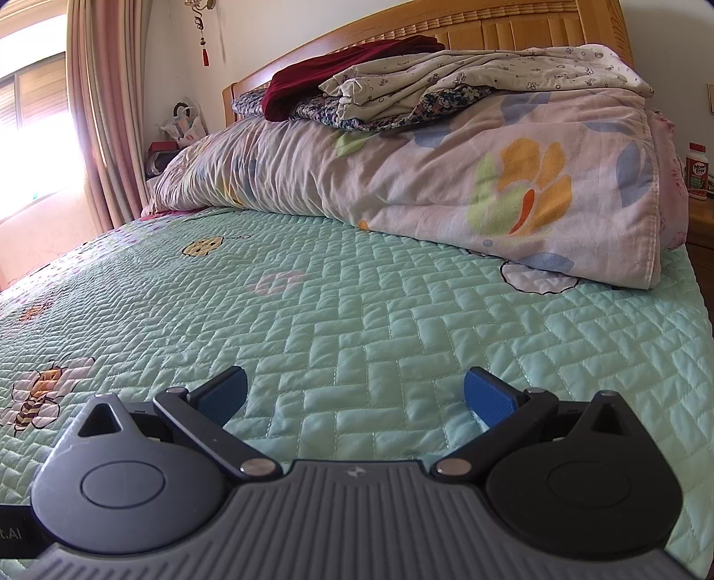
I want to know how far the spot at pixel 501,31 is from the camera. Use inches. I'd say 22.2in.
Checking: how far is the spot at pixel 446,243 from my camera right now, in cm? It's 29.8cm away.
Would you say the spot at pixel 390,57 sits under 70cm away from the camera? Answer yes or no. yes
